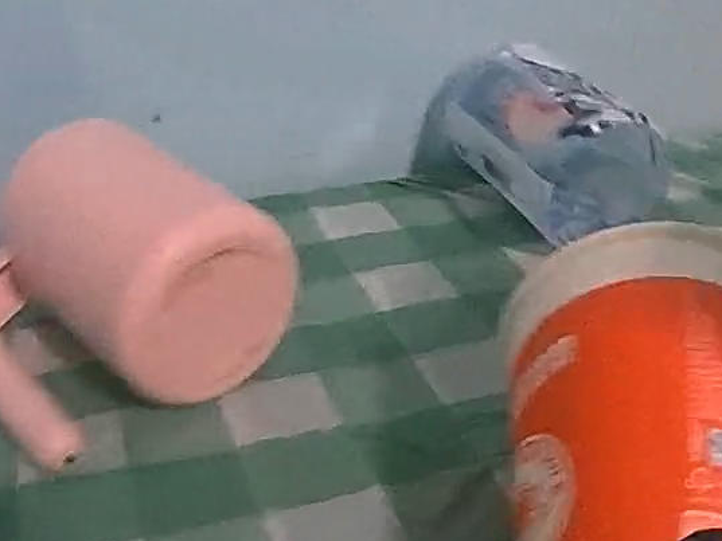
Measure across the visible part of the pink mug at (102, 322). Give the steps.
Physical size ≈ 10.6 cm
Edge pixels: (21, 449), (198, 173)
Apparent size = sqrt((198 - 21)^2 + (449 - 173)^2) = 328 px
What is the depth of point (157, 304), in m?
0.239
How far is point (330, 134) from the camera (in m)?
0.409
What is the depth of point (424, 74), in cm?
40.9
